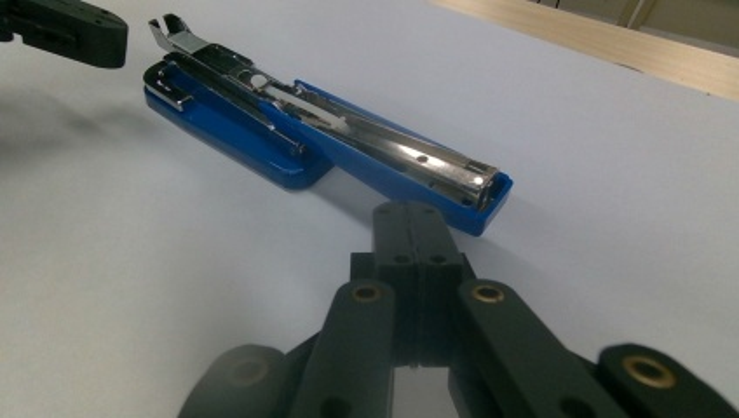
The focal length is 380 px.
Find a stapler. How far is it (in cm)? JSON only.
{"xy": [349, 145], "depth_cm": 15.5}
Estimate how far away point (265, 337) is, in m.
0.14
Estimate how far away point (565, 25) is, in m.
0.32
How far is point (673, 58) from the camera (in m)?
0.28
